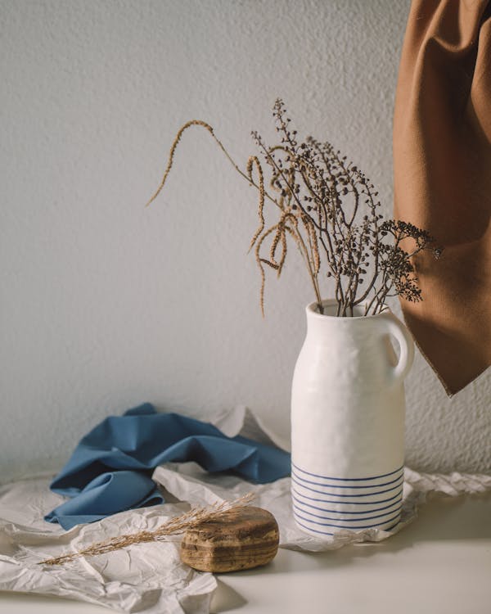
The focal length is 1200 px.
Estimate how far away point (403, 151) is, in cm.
122.2
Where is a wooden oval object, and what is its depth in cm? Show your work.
Location: (231, 541)
Endpoints: (181, 553), (277, 530)
Size in the image = √((277 − 181)² + (553 − 530)²) = 99 px
Physical size ≈ 9.7 cm
Distance = focal length × physical size ÷ size in the image = 1200 × 9.7 ÷ 99 = 117.6 cm
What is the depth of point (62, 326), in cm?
142.8
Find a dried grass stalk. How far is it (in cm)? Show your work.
Location: (159, 532)
Endpoints: (38, 563), (254, 498)
Size in the image = √((254 − 38)² + (563 − 498)²) = 226 px
Physical size ≈ 22.3 cm
Distance = focal length × physical size ÷ size in the image = 1200 × 22.3 ÷ 226 = 118.4 cm
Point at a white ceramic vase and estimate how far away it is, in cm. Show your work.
Location: (349, 422)
Endpoints: (342, 528), (357, 310)
Size in the image = √((357 − 342)² + (528 − 310)²) = 219 px
Physical size ≈ 22.0 cm
Distance = focal length × physical size ÷ size in the image = 1200 × 22.0 ÷ 219 = 120.5 cm
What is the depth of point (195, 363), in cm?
143.8
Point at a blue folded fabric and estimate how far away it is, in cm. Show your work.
Location: (146, 449)
Endpoints: (51, 483), (286, 452)
Size in the image = √((286 − 51)² + (483 − 452)²) = 237 px
Physical size ≈ 26.8 cm
Distance = focal length × physical size ÷ size in the image = 1200 × 26.8 ÷ 237 = 135.7 cm
